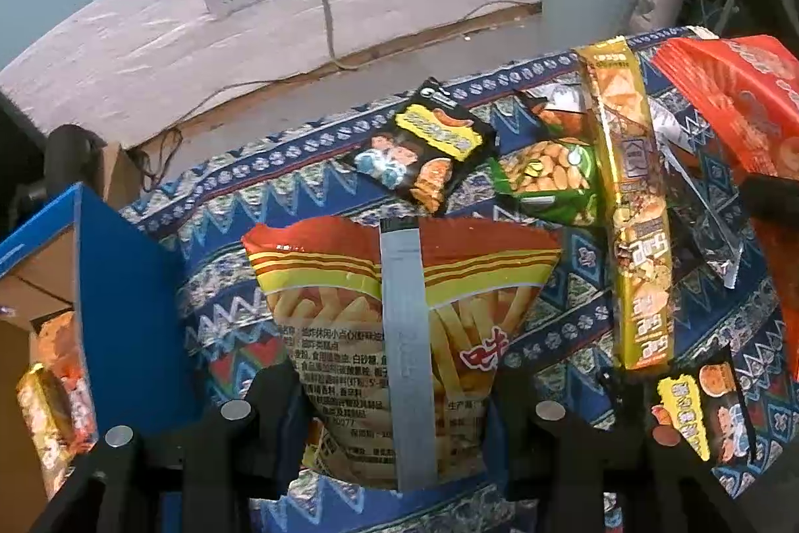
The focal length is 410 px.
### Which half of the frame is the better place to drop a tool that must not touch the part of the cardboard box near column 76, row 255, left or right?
right

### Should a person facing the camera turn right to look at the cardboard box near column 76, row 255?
yes

